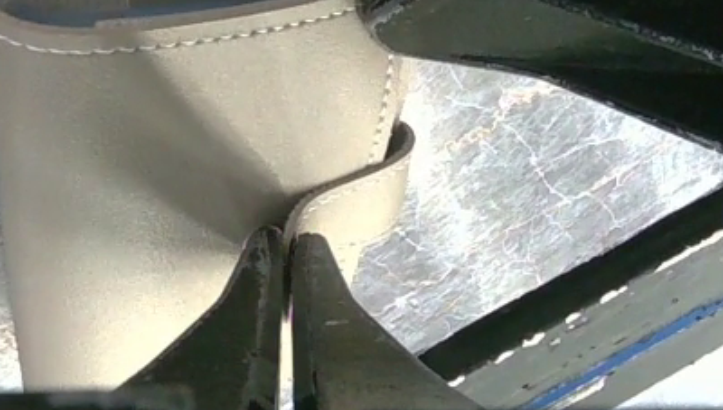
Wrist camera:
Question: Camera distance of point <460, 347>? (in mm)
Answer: 282

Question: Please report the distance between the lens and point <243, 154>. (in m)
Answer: 0.135

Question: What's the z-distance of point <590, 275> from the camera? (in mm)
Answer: 287

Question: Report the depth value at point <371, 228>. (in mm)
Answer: 169

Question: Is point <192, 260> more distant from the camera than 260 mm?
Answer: No.

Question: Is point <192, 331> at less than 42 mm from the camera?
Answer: No.

